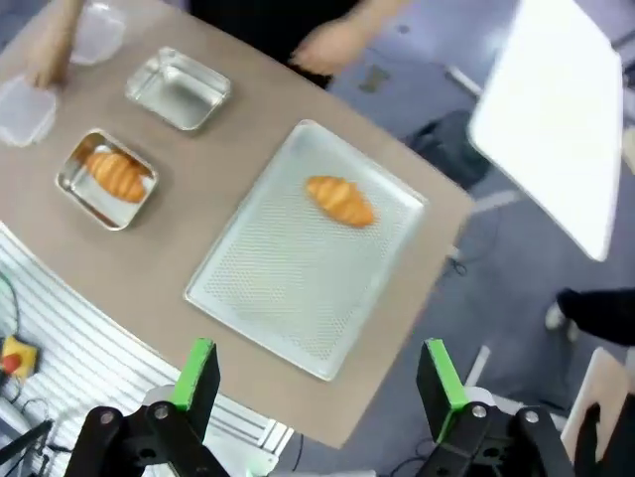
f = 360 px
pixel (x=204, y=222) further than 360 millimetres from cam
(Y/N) Y
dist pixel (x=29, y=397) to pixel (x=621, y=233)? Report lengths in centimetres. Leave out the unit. 344.5
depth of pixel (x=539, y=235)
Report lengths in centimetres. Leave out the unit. 187.3
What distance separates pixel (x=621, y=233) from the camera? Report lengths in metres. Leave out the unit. 2.104
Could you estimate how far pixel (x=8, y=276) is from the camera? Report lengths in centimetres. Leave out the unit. 62.5
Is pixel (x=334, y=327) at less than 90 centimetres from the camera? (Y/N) Y
